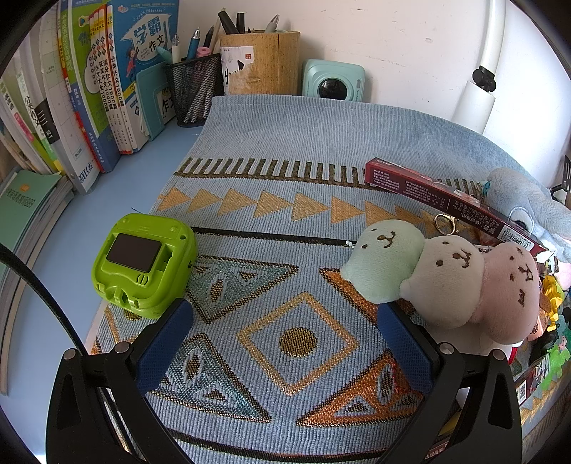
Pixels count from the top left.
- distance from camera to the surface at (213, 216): 154 mm
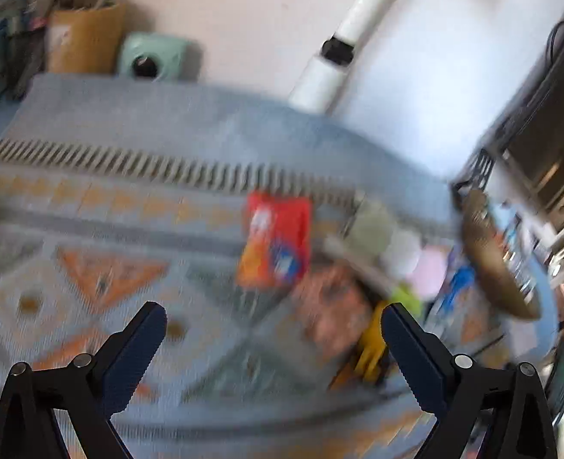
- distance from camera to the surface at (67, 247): 135 mm
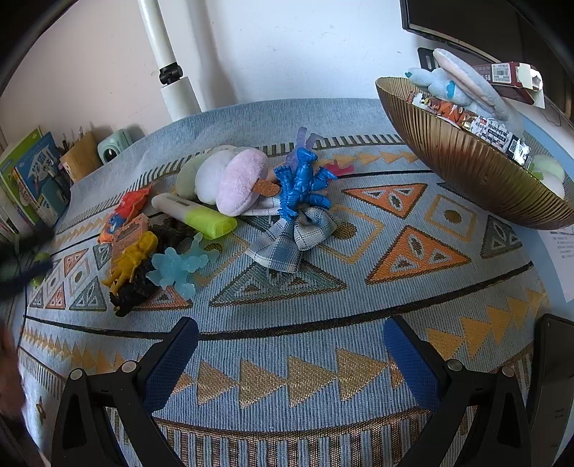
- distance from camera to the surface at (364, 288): 128 mm
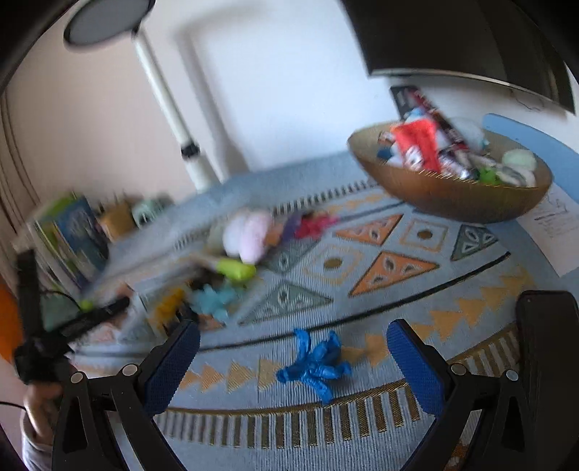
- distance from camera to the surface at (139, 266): 374 mm
